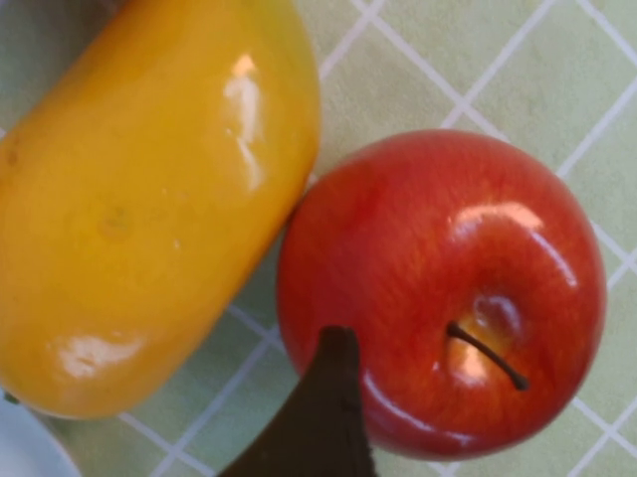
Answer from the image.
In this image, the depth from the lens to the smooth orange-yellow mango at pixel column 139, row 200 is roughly 0.127 m.
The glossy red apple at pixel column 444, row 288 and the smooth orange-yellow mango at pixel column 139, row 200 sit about 0.067 m from each other.
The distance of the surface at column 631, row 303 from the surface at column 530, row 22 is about 0.097 m.
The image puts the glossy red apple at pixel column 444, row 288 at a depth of 0.129 m.
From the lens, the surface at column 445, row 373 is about 0.133 m away.
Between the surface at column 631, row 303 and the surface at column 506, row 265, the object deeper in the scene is the surface at column 631, row 303.
